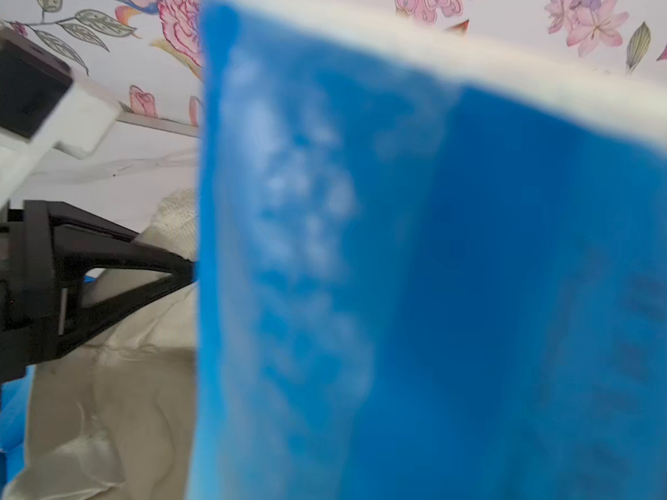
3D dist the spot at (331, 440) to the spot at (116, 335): 19 centimeters.
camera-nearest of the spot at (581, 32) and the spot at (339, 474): The spot at (339, 474).
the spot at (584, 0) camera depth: 34 centimeters.
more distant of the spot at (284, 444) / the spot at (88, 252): The spot at (88, 252).
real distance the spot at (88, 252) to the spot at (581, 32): 49 centimeters.
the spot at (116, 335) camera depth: 26 centimeters.
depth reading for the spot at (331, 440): 11 centimeters.
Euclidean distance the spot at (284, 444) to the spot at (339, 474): 2 centimeters.
